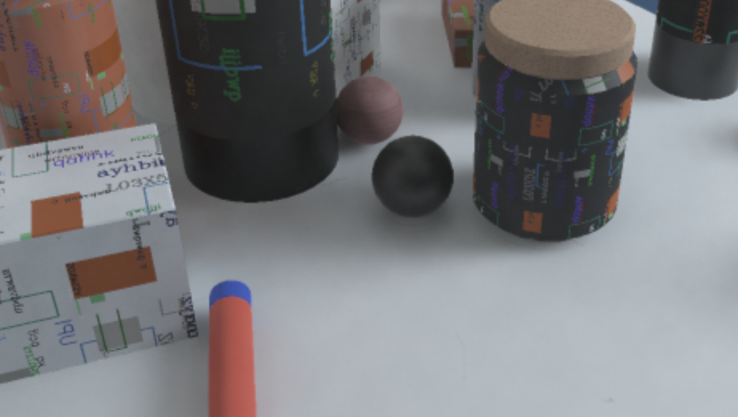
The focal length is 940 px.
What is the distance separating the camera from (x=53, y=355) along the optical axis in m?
0.41

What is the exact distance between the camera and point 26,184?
403 millimetres

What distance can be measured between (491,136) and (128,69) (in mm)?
241

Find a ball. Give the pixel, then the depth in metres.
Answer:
(412,176), 0.466 metres

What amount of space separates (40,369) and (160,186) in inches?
3.72

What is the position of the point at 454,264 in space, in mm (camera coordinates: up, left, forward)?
(-28, -42, 463)

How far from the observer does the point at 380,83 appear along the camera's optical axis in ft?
1.75

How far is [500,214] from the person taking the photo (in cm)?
47.0

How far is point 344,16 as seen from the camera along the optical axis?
561mm

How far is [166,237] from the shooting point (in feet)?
1.29

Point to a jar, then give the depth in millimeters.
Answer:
(45, 29), 408 millimeters

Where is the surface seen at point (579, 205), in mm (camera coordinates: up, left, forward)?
(1, -103, 454)

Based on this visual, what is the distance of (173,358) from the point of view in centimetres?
42.0

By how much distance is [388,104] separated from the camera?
0.53 meters
